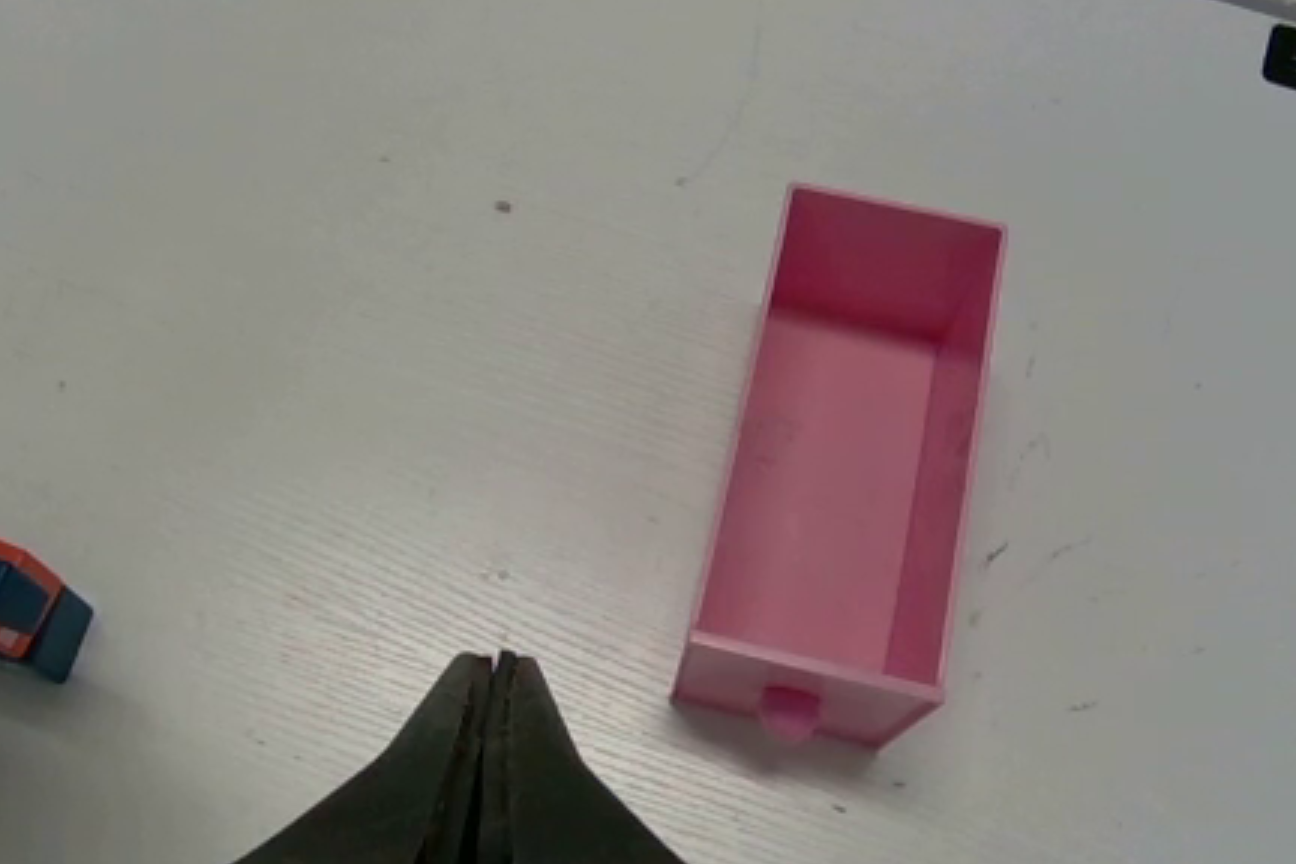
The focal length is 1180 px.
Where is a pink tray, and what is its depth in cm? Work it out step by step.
Position in the image: (823, 625)
Opposite edges: (800, 735), (908, 209)
Span in the image = √((908 − 800)² + (735 − 209)²) = 537 px
Actual span ≈ 17.9 cm
Distance from the camera = focal length × actual span ÷ span in the image = 1180 × 17.9 ÷ 537 = 39.3 cm
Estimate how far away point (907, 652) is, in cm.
37.9
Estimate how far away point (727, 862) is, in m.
0.39
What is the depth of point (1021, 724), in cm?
39.9
